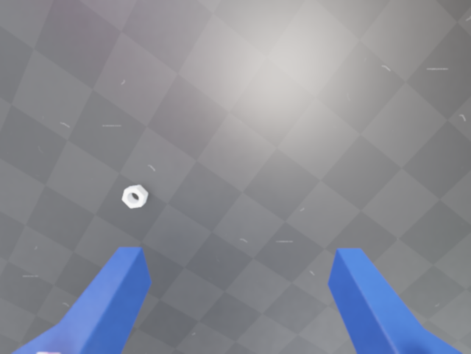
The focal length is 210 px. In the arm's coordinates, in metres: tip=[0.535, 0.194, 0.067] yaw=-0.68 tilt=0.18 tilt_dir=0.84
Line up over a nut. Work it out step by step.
Nut: at (132, 200)
Going straight down, the gripper lands at: (237, 177)
Error right in the image: about -0.109 m
Error up in the image: about -0.024 m
Image right, in the arm's axes = (cos(yaw), sin(yaw)) = (cos(-0.68), sin(-0.68)) = (0.778, -0.629)
Image up, in the arm's axes = (-sin(yaw), cos(yaw)) = (0.629, 0.778)
Move = error right * image right + error up * image up = -0.109 * (0.778, -0.629) + (-0.024) * (0.629, 0.778) = (-0.100, 0.050) m
New position = tip + move = (0.535, 0.194) + (-0.100, 0.050) = (0.435, 0.244) m
Length of the move = sqrt((-0.100)^2 + 0.050^2) = 0.112 m
Lined up before the move (within 0.02 m)? 0.112 >= 0.02, so no
